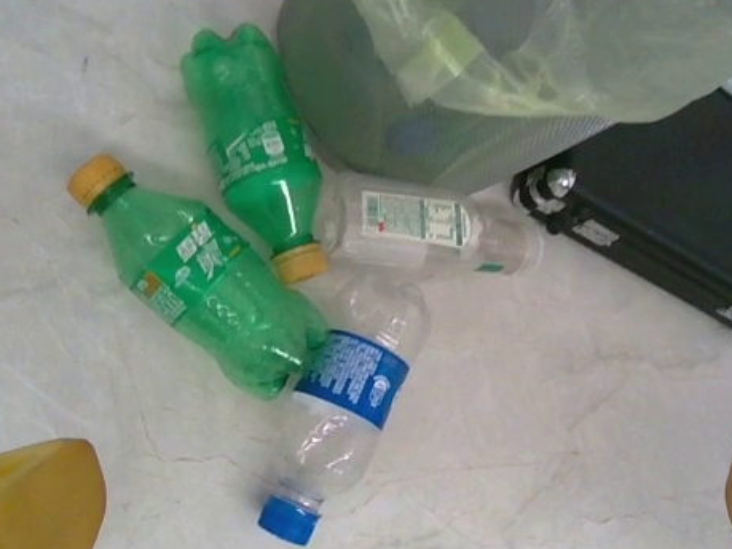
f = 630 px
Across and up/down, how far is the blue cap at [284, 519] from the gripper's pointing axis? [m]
left by 0.066 metres and down by 0.209 metres

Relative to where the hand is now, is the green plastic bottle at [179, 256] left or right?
left

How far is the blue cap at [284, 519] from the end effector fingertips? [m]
0.274 metres

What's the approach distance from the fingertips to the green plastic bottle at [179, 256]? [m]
0.217 metres

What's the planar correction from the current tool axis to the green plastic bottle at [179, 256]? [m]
left by 0.119 metres and down by 0.079 metres

